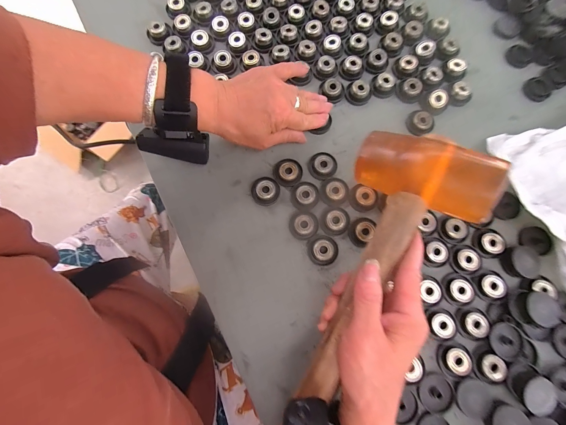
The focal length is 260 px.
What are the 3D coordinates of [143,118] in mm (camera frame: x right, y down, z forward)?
(-121, -81, 226)

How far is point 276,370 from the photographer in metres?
0.253

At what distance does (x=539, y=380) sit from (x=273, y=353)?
0.808ft

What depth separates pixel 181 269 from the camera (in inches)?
37.56

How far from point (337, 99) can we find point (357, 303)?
0.813 ft

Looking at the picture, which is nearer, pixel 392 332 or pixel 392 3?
pixel 392 332

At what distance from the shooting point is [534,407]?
0.237 meters

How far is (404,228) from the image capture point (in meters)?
0.210

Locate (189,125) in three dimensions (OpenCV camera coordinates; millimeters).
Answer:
(-88, -82, 244)

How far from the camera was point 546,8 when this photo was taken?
1.144 ft

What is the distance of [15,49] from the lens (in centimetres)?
16.1

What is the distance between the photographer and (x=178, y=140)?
0.271 meters

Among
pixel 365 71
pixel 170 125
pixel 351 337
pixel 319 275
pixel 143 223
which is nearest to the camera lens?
pixel 351 337

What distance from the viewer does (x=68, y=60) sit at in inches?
7.08

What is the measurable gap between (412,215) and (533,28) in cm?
36.0

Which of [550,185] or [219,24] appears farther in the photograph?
[219,24]

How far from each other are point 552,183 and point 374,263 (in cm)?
24.4

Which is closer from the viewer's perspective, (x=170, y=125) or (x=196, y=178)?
(x=170, y=125)

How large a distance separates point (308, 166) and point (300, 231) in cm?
8.0

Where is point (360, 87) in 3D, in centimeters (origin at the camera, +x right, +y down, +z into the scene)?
(9.6, -15.4, 32.1)

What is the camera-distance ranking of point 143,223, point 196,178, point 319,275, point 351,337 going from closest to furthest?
point 351,337, point 319,275, point 196,178, point 143,223

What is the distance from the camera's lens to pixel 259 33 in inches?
13.39

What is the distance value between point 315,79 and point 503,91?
0.246 metres
